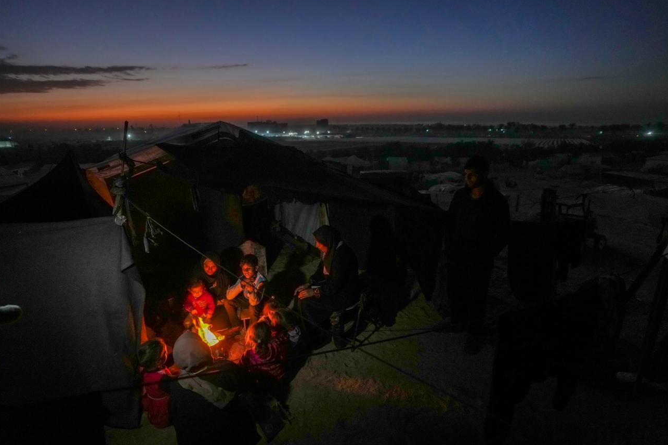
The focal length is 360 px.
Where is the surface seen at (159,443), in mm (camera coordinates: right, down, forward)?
(-1728, 2183, 3554)

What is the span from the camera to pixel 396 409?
400 cm

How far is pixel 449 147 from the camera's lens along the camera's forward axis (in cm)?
5135

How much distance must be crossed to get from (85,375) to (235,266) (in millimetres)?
3169

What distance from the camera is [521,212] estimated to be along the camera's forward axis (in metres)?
14.2

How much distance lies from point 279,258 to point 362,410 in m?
4.96

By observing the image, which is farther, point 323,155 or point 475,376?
point 323,155

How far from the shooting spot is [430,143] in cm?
7580

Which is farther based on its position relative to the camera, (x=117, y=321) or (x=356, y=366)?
(x=356, y=366)

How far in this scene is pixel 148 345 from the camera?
3338 millimetres

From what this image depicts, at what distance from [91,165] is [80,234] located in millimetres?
3957

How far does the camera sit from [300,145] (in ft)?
221

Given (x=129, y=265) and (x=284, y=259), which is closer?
(x=129, y=265)

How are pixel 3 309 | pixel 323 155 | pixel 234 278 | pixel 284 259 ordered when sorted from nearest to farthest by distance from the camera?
pixel 3 309
pixel 234 278
pixel 284 259
pixel 323 155

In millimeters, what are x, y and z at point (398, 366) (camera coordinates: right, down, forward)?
(859, 1905, 4736)

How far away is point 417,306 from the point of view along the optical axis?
6331 mm

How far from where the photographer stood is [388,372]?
463 cm

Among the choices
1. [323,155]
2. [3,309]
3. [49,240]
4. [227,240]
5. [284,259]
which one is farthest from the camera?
[323,155]

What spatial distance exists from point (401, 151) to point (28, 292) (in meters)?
47.6

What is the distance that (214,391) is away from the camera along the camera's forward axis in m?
3.11

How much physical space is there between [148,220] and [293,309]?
7.59ft

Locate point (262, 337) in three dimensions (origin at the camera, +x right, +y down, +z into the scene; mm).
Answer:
(-729, 1170, 3643)

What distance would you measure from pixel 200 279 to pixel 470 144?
55.4m
